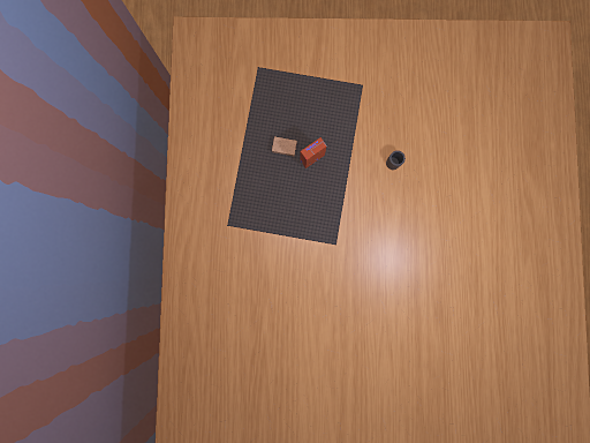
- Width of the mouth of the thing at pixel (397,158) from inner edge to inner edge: 3.1 centimeters
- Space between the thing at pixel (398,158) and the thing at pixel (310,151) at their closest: 16.4 centimeters
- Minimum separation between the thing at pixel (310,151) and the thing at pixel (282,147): 1.9 centimeters
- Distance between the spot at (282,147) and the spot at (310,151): 11.2 centimeters
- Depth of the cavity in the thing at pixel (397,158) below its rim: 5.1 centimeters
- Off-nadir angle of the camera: 6°
